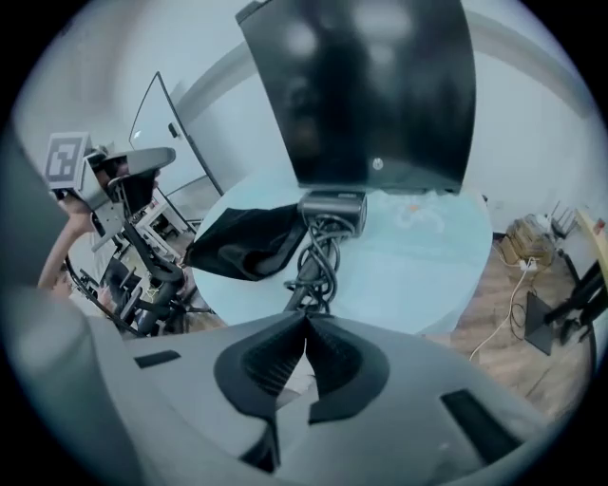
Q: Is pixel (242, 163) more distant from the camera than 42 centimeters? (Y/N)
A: Y
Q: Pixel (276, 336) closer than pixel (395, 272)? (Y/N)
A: Y
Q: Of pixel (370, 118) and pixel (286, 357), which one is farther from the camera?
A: Pixel (370, 118).
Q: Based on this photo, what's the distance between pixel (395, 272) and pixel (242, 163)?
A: Somewhere around 127.9 centimeters.
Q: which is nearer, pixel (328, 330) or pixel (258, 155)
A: Pixel (328, 330), it seems.
